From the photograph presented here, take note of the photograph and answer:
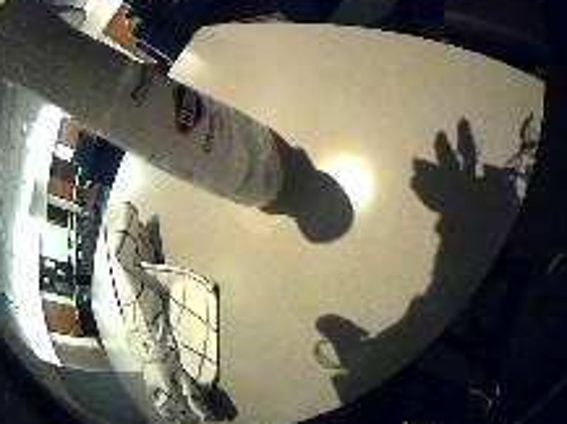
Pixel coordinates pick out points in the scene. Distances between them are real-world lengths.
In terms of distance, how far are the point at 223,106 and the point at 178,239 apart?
23.5 cm

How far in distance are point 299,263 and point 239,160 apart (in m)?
0.104

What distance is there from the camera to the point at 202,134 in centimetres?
12.0

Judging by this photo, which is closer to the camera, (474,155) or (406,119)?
(474,155)

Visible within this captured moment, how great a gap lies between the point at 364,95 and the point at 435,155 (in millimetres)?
88

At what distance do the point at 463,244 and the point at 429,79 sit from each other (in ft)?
0.467

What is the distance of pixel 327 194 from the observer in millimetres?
173

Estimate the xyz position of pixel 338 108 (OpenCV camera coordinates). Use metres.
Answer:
(0.054, -0.099, 0.169)

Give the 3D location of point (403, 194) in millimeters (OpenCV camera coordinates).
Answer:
(92, -8, 136)

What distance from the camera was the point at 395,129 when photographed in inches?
5.44

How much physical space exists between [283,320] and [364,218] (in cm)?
12.4

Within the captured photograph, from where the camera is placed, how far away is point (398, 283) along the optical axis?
137 millimetres

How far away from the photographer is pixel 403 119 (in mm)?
134

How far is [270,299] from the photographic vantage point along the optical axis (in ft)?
0.656

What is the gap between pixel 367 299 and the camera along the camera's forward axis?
0.149 m

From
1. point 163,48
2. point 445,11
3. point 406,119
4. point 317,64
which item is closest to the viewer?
point 406,119

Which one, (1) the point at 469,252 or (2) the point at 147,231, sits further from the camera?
(2) the point at 147,231

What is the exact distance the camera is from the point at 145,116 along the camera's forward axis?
3.47 inches

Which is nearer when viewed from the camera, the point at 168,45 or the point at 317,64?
the point at 317,64

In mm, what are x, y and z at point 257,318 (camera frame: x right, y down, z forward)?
(-28, 114, 207)

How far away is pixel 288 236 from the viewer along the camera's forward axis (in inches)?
7.57

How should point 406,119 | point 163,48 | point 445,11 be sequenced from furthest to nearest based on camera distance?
point 163,48, point 445,11, point 406,119

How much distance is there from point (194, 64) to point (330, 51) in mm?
410
